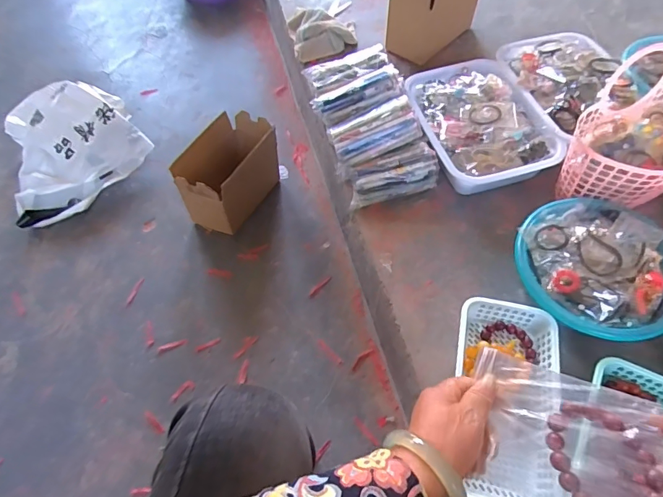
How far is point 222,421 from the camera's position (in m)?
0.339

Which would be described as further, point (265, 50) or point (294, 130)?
point (265, 50)

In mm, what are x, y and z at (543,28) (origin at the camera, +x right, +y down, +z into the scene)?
(511, -531, 1073)

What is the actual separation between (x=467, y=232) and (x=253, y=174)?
44.3 centimetres

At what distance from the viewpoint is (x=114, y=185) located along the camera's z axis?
3.275 feet

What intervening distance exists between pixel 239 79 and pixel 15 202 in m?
0.653

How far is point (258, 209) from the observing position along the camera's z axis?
99.4 cm

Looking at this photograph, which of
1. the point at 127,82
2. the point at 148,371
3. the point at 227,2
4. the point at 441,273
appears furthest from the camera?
the point at 227,2

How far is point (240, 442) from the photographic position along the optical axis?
32.7cm

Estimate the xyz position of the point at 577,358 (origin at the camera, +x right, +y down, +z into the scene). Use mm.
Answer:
(344, 155, 626)

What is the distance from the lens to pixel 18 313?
84.1cm

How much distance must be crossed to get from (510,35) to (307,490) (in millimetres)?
1099

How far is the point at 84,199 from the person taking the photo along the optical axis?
97.5cm

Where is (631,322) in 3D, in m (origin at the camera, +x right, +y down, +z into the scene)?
(0.405, 0.101, 0.608)

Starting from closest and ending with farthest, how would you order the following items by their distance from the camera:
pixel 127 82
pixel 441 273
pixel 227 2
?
1. pixel 441 273
2. pixel 127 82
3. pixel 227 2

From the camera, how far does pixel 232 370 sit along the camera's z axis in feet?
2.708

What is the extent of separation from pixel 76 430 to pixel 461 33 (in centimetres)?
116.5

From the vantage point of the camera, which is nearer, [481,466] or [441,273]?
[481,466]

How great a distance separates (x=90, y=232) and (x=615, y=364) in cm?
103.6

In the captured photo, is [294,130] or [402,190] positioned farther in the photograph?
[294,130]

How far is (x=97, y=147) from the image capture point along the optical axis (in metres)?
0.991

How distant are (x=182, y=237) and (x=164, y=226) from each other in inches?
2.26

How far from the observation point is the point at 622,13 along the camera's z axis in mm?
1081
